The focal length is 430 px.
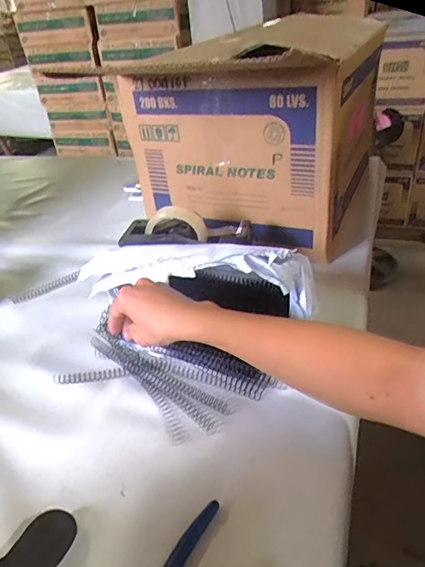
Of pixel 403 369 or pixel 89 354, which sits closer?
pixel 403 369

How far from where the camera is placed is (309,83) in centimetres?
51.9

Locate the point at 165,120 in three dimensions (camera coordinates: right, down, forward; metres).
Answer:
(-0.071, -0.245, 0.648)

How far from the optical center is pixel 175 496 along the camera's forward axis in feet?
1.309

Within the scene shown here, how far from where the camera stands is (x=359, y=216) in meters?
0.900

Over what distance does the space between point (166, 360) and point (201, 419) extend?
100 millimetres

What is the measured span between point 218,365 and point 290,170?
0.297m

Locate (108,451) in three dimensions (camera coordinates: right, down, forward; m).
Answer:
(-0.109, 0.176, 0.450)

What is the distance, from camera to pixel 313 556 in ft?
1.155

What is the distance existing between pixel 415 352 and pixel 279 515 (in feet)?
0.610

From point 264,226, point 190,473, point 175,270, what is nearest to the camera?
point 190,473

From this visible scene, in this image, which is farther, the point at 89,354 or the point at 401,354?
the point at 89,354

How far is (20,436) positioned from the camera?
1.555 feet

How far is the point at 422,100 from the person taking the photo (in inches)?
71.57

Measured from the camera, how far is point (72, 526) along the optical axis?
38.2 cm

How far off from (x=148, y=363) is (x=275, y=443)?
7.28 inches

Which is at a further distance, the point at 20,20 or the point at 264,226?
the point at 20,20

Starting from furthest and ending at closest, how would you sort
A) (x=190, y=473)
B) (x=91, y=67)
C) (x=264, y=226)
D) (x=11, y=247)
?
(x=91, y=67) > (x=11, y=247) > (x=264, y=226) > (x=190, y=473)

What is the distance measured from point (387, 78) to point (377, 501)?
1.580 m

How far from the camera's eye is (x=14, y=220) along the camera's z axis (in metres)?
0.998

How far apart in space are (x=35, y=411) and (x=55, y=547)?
0.170 metres

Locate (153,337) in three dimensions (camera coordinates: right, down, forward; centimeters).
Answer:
(-5.9, 5.4, 43.0)

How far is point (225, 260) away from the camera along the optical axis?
1.519 feet
